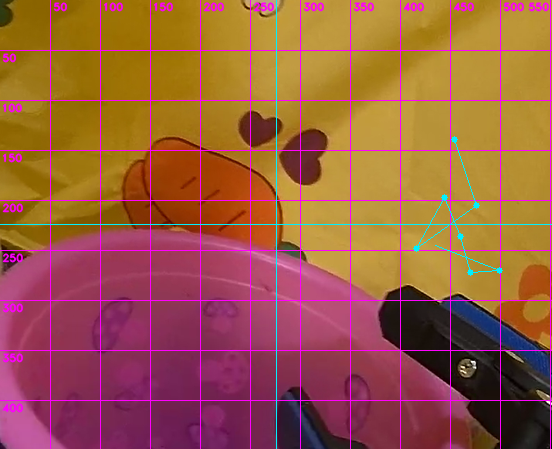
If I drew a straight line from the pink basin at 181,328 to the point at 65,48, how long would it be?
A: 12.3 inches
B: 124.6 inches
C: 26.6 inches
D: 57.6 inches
A
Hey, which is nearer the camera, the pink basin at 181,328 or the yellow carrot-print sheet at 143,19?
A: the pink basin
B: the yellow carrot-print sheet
A
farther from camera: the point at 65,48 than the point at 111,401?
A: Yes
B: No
A
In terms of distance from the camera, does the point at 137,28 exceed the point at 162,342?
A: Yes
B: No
A
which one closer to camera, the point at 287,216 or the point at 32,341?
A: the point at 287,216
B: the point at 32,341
B
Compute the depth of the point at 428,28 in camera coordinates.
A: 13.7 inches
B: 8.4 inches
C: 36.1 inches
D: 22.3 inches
A
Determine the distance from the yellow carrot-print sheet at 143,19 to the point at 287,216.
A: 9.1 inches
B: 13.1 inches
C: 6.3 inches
A
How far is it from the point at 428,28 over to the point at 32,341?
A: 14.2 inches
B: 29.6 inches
A
